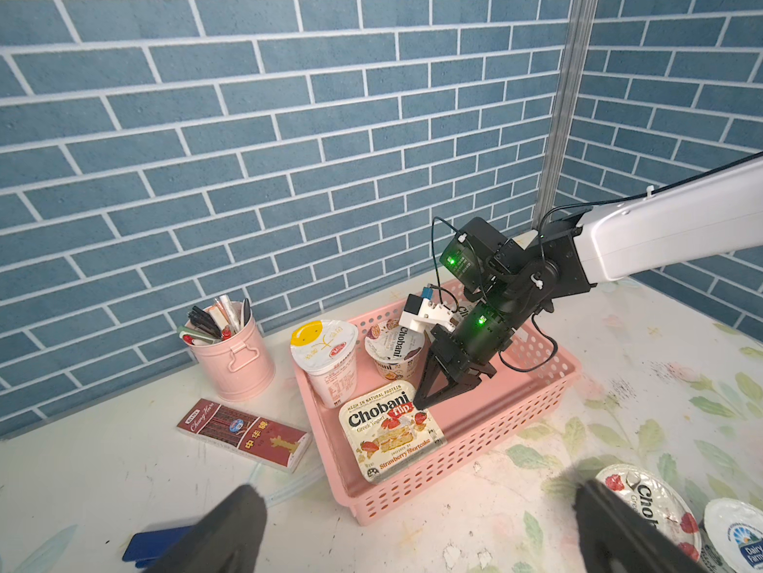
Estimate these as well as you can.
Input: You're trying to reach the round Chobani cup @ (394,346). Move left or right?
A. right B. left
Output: B
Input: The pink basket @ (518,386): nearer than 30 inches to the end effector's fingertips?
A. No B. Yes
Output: B
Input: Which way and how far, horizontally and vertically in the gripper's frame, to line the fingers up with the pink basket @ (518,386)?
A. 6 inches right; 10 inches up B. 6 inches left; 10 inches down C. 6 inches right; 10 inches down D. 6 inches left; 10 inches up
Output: C
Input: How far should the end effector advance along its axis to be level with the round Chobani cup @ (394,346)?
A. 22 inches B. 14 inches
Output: B
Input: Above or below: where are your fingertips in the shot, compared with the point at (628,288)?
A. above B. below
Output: B
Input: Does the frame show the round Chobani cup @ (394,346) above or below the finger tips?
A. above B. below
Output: A
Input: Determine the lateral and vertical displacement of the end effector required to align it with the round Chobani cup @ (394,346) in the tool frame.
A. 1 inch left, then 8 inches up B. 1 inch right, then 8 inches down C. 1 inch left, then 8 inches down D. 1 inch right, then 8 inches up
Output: C
